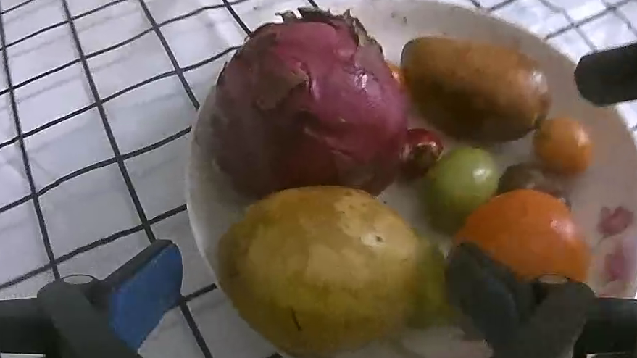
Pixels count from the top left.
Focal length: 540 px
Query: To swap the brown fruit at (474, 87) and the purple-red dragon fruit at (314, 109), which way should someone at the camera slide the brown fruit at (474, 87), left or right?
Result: Left
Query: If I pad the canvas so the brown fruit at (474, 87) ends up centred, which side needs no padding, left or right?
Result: Left
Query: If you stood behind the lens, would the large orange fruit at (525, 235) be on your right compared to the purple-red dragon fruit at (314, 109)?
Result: Yes
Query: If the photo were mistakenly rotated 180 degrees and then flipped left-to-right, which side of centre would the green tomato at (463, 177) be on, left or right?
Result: Right
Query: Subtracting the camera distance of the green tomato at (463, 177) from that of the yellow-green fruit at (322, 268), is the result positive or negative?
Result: Negative
